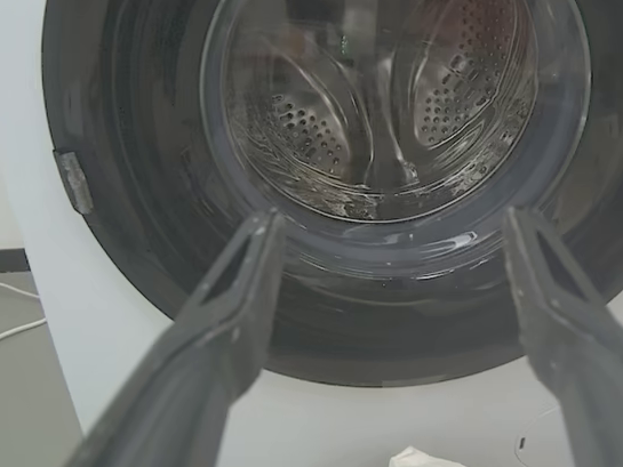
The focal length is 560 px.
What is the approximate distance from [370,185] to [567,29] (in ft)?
0.71

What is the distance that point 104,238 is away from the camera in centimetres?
44.9

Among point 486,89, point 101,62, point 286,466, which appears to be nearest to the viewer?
point 101,62

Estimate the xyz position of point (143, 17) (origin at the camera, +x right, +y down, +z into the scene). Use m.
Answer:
(-0.111, -0.144, 0.385)

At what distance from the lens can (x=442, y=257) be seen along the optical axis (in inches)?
19.75

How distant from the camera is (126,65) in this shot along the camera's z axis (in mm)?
400

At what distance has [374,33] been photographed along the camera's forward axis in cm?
44.5

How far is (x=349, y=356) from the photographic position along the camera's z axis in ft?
1.65

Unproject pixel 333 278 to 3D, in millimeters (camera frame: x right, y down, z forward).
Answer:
(19, 38, 494)

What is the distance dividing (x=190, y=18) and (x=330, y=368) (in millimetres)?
307

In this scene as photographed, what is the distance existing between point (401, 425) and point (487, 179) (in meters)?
0.27

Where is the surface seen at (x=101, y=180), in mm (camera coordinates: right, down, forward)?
(-149, -39, 429)

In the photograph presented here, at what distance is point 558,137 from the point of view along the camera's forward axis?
461 mm

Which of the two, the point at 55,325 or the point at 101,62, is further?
the point at 55,325

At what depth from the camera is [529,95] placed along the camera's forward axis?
1.516 ft

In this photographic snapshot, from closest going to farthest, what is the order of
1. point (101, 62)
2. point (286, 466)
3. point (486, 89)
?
point (101, 62), point (486, 89), point (286, 466)

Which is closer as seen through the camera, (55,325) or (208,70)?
(208,70)

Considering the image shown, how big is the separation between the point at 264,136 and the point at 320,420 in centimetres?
29.6

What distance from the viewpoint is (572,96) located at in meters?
0.44

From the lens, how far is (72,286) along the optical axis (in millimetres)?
509

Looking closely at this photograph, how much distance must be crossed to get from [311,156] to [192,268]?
0.14m

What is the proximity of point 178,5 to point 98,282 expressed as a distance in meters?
0.24
